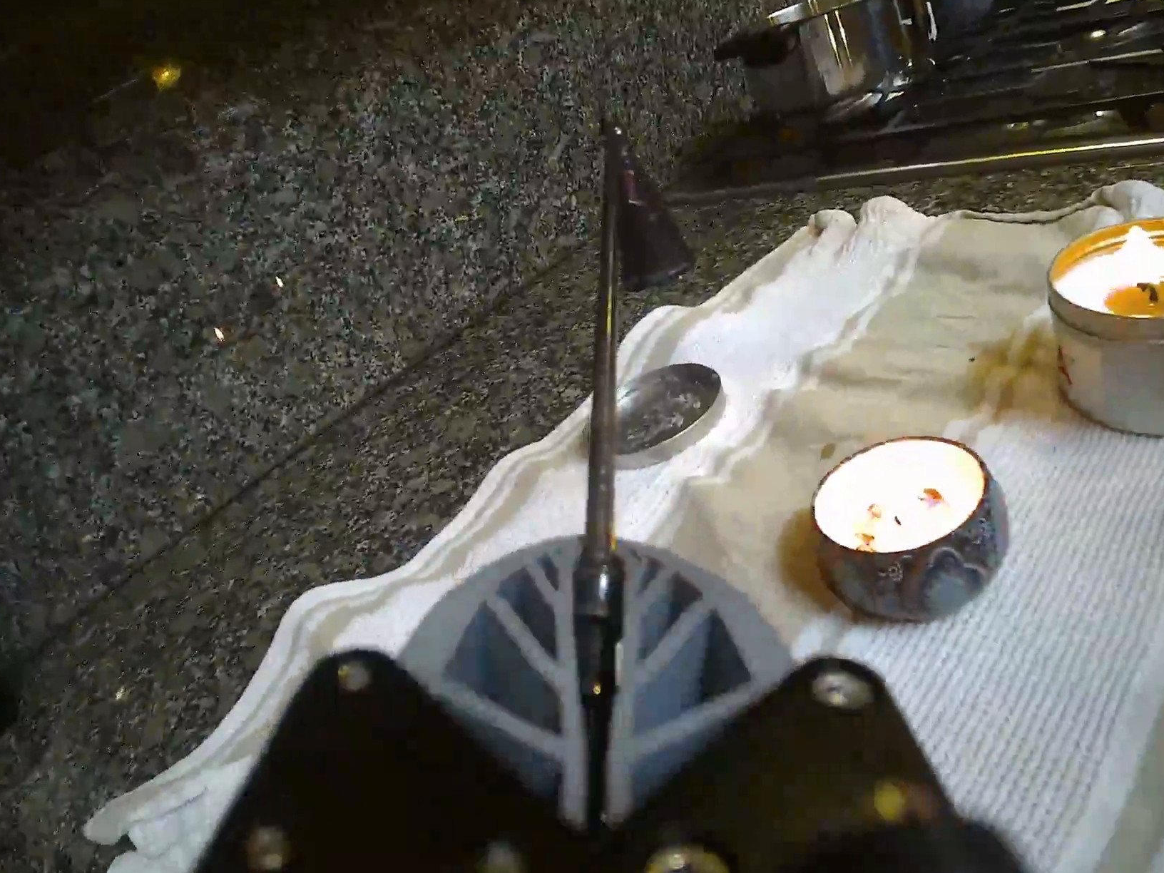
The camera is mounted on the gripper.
- Grasp planning: width of the small patterned bowl candle @ (908, 510) (inches)?
= 2.3
- Need depth of the small patterned bowl candle @ (908, 510) from the camera. (Unit: inches)
= 8.4
